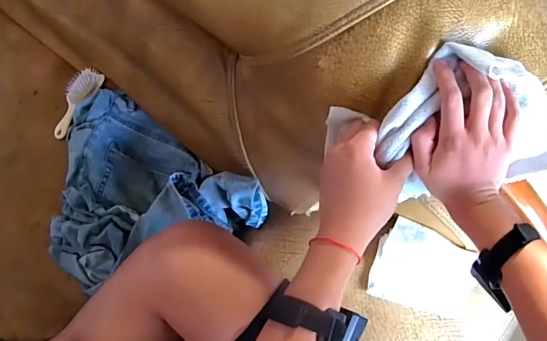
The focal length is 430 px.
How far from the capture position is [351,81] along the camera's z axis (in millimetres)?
429

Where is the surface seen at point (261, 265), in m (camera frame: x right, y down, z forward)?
(-0.014, 0.106, 0.478)

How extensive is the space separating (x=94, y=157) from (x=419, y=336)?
0.590m

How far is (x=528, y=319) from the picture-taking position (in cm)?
32.8

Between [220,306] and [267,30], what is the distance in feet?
0.995

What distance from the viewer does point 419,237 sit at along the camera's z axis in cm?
57.1

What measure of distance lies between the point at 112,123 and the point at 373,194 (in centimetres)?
51.7

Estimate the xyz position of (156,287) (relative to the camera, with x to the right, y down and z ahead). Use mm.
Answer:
(-133, 130, 463)

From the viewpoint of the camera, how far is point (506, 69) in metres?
0.371

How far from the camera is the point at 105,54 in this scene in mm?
696

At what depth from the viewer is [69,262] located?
0.668 m

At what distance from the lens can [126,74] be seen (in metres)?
0.693

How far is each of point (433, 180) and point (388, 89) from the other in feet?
0.335

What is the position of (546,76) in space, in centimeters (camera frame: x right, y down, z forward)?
(29.7, -11.1, 40.2)

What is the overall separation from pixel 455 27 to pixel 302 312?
1.003 feet

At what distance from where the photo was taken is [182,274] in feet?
1.481

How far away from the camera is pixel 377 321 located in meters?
0.590
